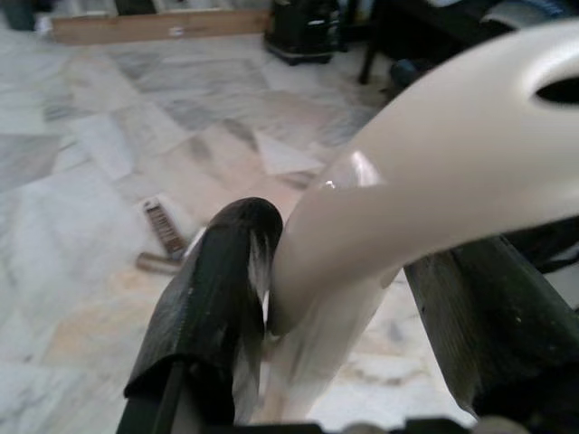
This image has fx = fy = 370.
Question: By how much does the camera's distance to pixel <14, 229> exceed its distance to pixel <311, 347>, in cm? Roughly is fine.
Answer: 81cm

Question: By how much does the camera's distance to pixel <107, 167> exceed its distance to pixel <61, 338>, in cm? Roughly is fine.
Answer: 31cm

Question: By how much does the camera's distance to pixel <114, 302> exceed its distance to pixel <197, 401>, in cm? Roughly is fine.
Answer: 74cm

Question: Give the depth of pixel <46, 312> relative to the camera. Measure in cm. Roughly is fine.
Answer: 80cm

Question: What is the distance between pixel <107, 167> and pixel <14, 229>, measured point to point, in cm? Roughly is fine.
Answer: 28cm

